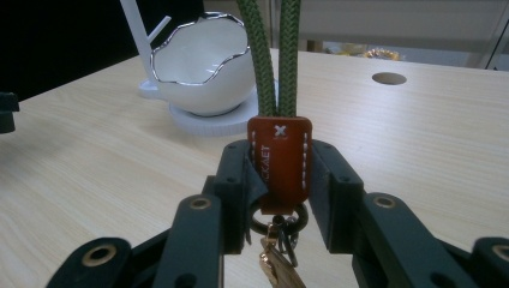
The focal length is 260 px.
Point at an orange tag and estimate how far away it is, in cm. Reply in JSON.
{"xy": [277, 135], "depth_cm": 8.6}
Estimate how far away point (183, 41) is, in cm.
34.8
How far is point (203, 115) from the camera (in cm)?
33.0
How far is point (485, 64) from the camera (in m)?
1.31
